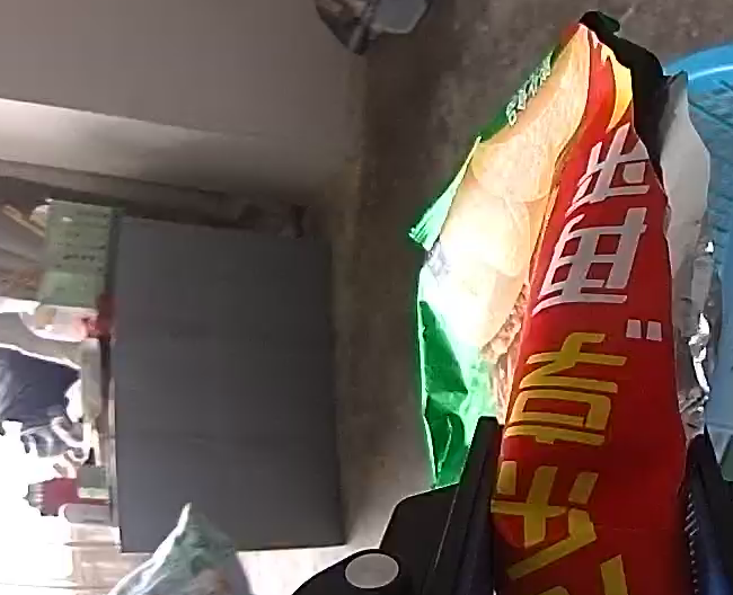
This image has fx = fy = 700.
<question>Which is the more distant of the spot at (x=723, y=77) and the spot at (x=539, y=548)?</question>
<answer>spot at (x=723, y=77)</answer>
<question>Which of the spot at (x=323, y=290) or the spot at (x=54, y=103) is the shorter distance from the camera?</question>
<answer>spot at (x=54, y=103)</answer>
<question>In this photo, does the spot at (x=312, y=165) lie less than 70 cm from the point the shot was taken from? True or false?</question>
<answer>false</answer>
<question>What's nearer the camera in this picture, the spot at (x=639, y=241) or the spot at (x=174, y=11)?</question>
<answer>spot at (x=639, y=241)</answer>
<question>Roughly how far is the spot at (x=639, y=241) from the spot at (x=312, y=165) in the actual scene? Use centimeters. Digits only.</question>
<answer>116.5</answer>
